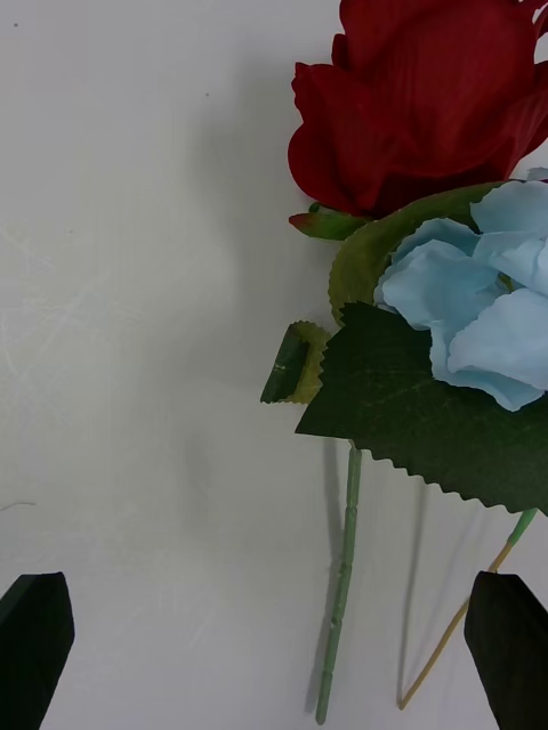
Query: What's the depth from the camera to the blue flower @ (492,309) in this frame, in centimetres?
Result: Approximately 11.1cm.
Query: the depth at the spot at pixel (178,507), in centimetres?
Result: The depth is 19.1cm.
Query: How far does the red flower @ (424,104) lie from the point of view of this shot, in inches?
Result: 4.5in from the camera.
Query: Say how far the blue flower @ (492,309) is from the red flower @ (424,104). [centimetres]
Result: Straight line: 5.5cm.
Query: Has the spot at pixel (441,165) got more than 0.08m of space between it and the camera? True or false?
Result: True.
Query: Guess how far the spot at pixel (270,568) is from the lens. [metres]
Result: About 0.208m.
